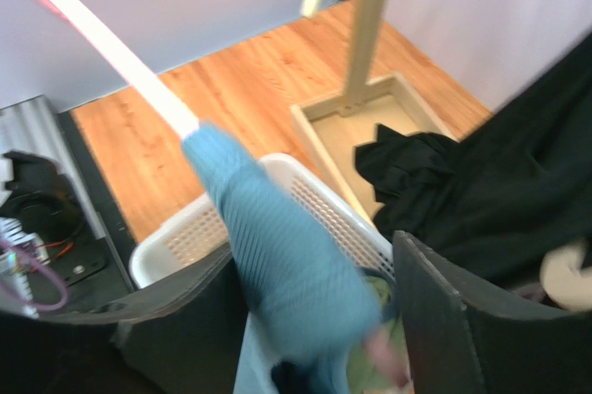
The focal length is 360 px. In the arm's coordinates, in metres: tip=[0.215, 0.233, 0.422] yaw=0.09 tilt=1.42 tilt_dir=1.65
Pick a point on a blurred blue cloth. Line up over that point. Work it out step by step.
Blurred blue cloth: pixel (295, 258)
Spot straight below the gripper: (304, 360)
Gap right in the picture ≈ -0.011 m
Gap up in the picture ≈ -0.023 m (as if seen from straight overhead; perspective puts the point's pixel above the landing spot)
Picture right, in the arm's axes = (cos(yaw), sin(yaw)) = (cos(0.09), sin(0.09)) = (0.996, 0.090)
Picture up, in the arm's axes = (-sin(yaw), cos(yaw)) = (-0.090, 0.996)
Move = gap right × picture right + gap up × picture up = -0.011 × (0.996, 0.090) + (-0.023) × (-0.090, 0.996) = (-0.009, -0.024) m
Target = tip + move = (0.215, 0.233) + (-0.009, -0.024) = (0.206, 0.209) m
Length of the move = √((-0.009)² + (-0.024)²) = 0.026 m
Lined up already (within 0.02 m)? 0.026 ≥ 0.02, so no
